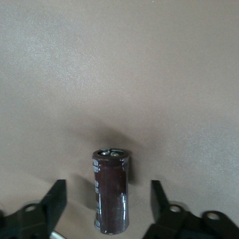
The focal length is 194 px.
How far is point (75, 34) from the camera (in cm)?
15.7
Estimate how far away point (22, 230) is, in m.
0.09
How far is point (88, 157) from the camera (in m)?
0.17
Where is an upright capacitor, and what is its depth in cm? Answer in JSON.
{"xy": [111, 196], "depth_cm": 14.4}
